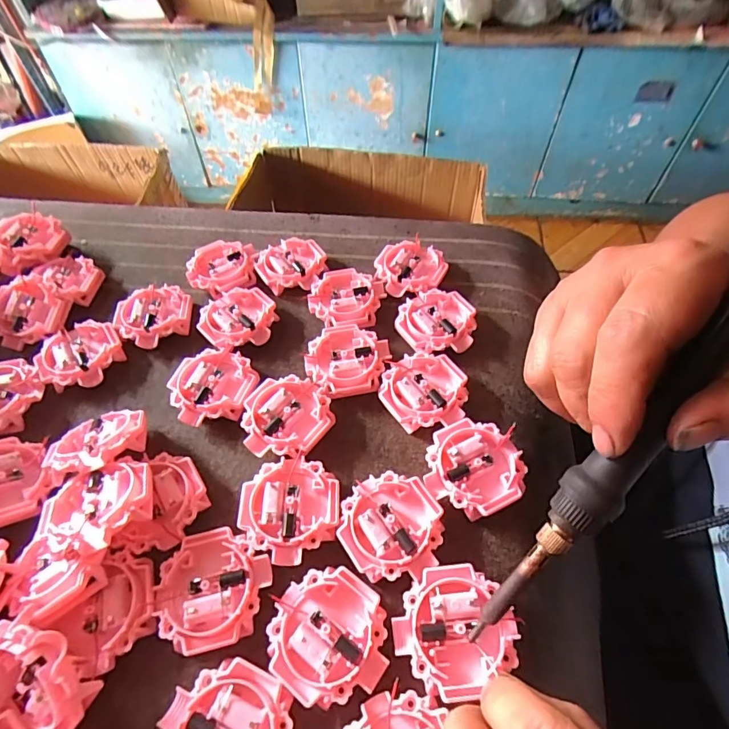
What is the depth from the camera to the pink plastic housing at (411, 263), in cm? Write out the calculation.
Edge pixels: (375, 275), (444, 257)
Real size across the view ≈ 5.5 cm
Size in the image = √((444 - 375)² + (275 - 257)²) = 71 px
Focal length ≈ 450 px
Depth = focal length × real size / size in the image = 450 × 5.5 / 71 = 34.9 cm
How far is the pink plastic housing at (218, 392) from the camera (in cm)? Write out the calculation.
Edge pixels: (166, 384), (258, 383)
Real size across the view ≈ 5.9 cm
Size in the image = √((258 - 166)² + (384 - 383)²) = 92 px
Depth = focal length × real size / size in the image = 450 × 5.9 / 92 = 28.9 cm
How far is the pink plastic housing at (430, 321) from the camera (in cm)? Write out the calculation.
Edge pixels: (394, 323), (476, 323)
Real size across the view ≈ 5.7 cm
Size in the image = 476 - 394 = 82 px
Depth = focal length × real size / size in the image = 450 × 5.7 / 82 = 31.3 cm
